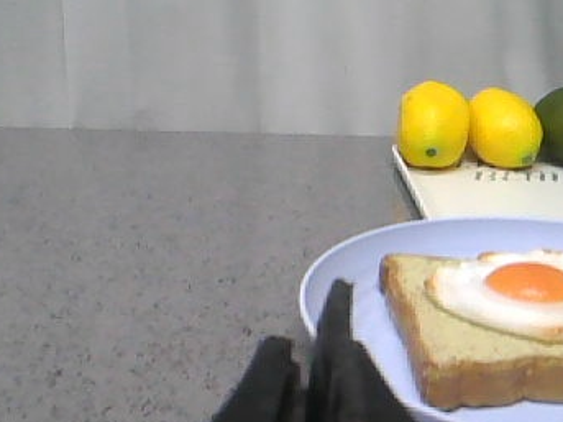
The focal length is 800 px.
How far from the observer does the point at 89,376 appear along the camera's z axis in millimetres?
347

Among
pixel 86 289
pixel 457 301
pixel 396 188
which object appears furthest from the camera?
pixel 396 188

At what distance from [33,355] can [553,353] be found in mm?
223

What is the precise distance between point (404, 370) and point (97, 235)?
0.810 feet

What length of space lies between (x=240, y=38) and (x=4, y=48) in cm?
22.0

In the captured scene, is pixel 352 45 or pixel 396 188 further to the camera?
pixel 352 45

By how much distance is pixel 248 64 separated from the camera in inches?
30.51

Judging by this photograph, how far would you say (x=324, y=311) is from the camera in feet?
0.446

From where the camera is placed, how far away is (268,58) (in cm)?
77.2

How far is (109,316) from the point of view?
0.403m

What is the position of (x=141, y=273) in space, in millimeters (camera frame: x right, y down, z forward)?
(-78, 35, 456)

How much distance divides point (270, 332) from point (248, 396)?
28.6 cm

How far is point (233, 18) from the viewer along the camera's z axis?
0.759 metres

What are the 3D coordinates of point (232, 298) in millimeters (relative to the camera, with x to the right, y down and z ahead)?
(-26, 46, 425)

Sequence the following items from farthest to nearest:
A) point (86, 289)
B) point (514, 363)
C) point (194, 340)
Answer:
point (86, 289) → point (194, 340) → point (514, 363)

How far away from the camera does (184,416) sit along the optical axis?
0.318 m

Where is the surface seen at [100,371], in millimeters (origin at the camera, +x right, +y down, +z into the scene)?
(-77, 69, 350)

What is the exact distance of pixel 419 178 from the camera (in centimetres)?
63.7

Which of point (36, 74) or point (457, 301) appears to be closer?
point (457, 301)

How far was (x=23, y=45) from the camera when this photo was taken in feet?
2.524

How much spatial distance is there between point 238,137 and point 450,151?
230 millimetres

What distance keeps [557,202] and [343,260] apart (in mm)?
249

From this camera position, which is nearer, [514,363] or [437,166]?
[514,363]
